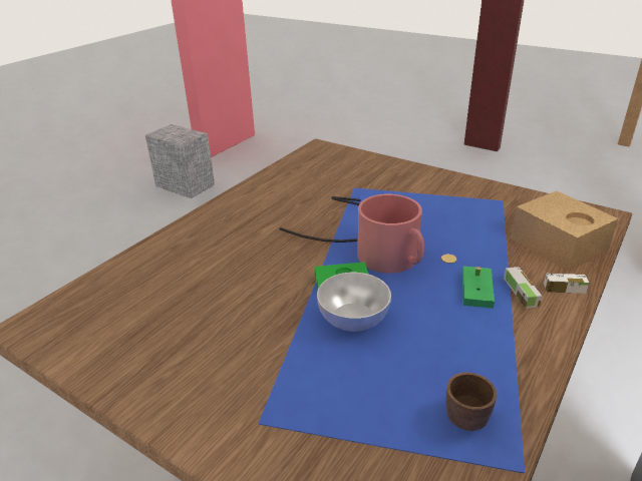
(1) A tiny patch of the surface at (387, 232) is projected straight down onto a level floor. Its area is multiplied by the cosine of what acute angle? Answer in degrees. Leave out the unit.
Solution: 90
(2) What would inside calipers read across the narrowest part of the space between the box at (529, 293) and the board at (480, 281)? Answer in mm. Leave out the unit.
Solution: 20
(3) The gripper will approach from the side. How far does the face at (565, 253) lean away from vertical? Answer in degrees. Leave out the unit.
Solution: 0
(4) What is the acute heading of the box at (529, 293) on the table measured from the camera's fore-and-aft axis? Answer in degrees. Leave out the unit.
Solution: 8
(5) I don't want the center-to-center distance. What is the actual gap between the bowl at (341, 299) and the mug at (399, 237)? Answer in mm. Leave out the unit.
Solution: 67
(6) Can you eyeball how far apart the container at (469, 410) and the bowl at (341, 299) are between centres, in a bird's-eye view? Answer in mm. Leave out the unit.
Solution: 213
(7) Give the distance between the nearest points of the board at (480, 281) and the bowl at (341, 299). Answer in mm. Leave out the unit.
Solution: 113
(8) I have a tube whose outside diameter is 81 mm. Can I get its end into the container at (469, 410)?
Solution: no
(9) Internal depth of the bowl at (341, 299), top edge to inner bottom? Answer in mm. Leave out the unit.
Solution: 41
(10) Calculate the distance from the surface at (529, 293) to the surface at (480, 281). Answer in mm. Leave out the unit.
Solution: 71
